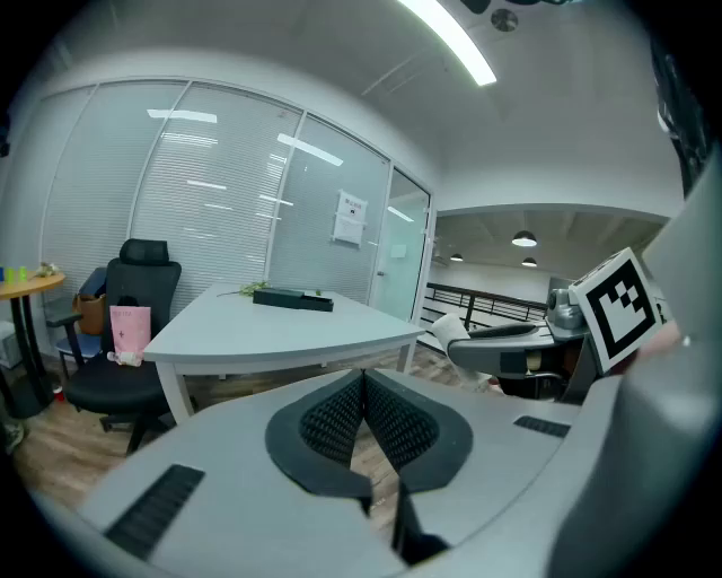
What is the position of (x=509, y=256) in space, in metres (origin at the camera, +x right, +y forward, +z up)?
(3.165, 2.949, 0.673)

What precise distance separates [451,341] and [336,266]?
1.57m

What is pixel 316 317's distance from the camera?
77.4cm

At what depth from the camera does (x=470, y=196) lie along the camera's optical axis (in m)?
2.18

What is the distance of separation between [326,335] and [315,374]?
4.174 ft

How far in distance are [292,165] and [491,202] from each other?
101.34 inches

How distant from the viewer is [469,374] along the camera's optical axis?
15.0 cm

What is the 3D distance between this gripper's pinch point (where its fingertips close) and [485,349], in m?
0.10

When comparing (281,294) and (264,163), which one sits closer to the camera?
(281,294)

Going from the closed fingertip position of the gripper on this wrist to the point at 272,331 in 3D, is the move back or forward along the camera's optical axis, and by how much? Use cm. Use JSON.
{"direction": "forward", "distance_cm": 42.7}

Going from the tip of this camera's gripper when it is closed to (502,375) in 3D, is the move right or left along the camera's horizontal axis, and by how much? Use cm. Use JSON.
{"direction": "right", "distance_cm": 11.3}

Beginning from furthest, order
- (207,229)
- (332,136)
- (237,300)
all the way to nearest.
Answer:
(332,136), (207,229), (237,300)

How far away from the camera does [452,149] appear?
236.5cm

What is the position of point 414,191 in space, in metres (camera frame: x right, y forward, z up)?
(0.791, 2.279, 1.443)

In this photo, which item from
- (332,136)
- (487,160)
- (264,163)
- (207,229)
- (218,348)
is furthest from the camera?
(487,160)

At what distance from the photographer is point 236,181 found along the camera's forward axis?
1.00 metres

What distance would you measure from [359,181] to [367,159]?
31.8 cm

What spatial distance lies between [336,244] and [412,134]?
2163 mm

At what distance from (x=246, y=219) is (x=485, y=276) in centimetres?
431.7

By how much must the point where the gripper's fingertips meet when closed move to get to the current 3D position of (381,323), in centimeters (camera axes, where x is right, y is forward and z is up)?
(9.6, 73.9, -12.5)

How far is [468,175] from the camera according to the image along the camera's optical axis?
218.8 cm

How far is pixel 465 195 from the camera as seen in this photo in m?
2.24

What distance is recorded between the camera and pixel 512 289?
2.91 metres

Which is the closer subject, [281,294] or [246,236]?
[281,294]

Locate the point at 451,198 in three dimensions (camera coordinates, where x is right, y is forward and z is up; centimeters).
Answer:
(147.4, 240.4, 147.2)

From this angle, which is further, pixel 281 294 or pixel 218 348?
pixel 281 294

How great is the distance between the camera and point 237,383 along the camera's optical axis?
1186 millimetres
